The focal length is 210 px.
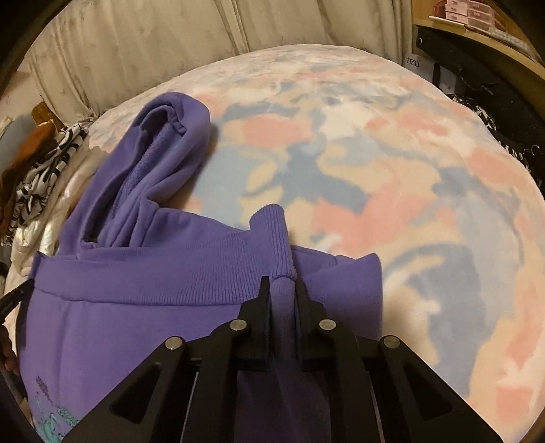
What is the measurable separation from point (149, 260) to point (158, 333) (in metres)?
0.078

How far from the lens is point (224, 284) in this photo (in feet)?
0.459

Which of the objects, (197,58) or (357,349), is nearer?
(357,349)

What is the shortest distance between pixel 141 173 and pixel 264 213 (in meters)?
0.203

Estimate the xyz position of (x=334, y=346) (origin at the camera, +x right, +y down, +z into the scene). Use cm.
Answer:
(2.2, 4.1, 6.3)

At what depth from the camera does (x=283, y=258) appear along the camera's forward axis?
0.120 meters

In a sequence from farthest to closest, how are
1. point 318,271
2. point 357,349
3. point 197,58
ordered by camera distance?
point 197,58, point 318,271, point 357,349

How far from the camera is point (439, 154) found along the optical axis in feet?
0.654

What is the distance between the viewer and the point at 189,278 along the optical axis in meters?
0.148

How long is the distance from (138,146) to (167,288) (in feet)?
0.892

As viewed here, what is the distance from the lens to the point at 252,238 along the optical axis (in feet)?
0.512

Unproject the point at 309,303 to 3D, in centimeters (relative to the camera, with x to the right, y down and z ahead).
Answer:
(1.7, 3.4, 9.0)

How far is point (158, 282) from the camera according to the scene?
0.150 meters

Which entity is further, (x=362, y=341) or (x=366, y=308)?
(x=366, y=308)

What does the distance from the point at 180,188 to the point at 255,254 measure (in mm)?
158

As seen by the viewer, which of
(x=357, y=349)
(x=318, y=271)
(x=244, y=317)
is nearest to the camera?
(x=357, y=349)

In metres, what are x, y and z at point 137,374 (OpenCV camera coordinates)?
(-0.043, 0.047, 0.045)

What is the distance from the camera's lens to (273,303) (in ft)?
0.329

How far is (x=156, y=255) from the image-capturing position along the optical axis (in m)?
0.178

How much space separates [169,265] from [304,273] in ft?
0.368

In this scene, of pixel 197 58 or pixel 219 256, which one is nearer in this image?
pixel 219 256

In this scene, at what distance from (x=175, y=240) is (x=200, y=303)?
3.18 inches

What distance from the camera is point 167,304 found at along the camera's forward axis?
135 millimetres
